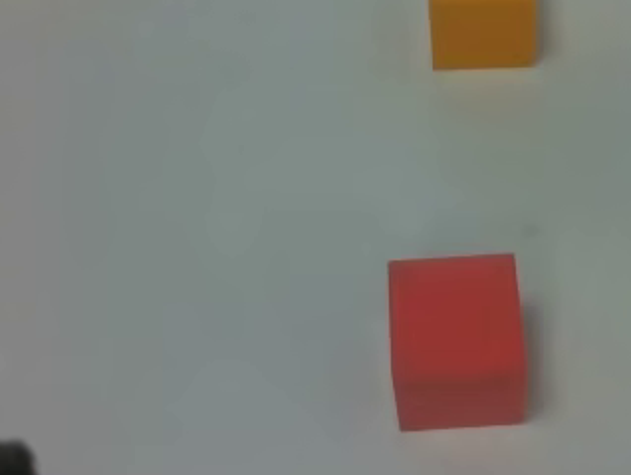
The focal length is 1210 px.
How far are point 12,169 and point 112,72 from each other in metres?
0.054

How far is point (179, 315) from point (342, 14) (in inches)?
5.71

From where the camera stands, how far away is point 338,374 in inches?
15.14

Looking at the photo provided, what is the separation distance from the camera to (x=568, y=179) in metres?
0.422

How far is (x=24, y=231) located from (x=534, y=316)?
0.573 feet

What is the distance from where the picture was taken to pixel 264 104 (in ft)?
1.474

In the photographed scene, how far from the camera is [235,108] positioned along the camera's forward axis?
44.9 centimetres

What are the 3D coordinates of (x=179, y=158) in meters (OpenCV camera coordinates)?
(-0.048, -0.029, 0.437)

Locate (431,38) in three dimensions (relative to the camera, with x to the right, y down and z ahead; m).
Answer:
(0.042, -0.073, 0.438)

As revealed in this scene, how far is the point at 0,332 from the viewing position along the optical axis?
0.401 meters

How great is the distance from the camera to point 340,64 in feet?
1.506

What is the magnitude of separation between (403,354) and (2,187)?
0.168 m

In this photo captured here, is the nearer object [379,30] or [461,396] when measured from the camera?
[461,396]

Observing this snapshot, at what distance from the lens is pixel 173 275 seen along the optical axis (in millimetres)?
409

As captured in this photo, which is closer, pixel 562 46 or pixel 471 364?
pixel 471 364

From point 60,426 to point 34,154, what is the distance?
108 millimetres

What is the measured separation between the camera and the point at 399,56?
1.509 ft

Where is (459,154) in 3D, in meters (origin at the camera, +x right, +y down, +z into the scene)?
(0.052, -0.030, 0.431)

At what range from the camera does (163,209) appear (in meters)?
0.425

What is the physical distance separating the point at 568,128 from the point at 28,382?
0.205 m
